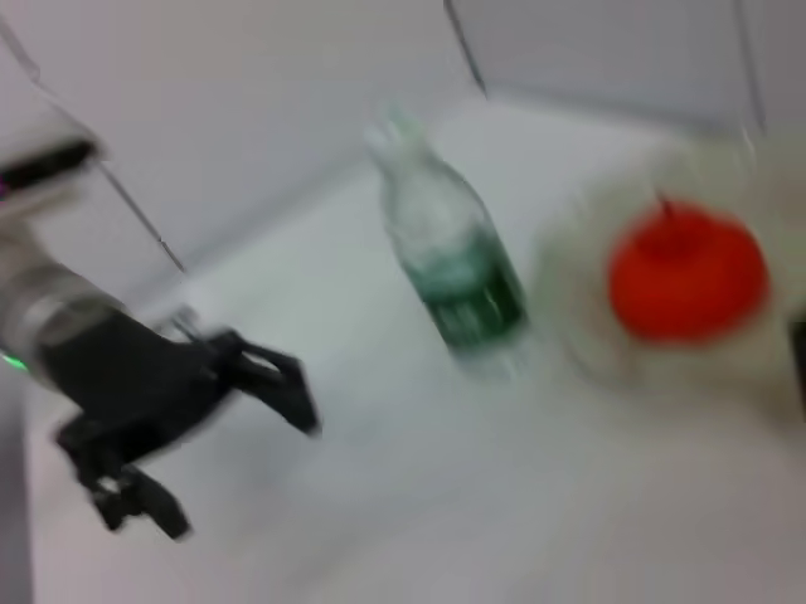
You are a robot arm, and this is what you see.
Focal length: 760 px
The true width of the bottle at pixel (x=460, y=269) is 0.060m.
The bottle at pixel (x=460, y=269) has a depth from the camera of 0.438m.
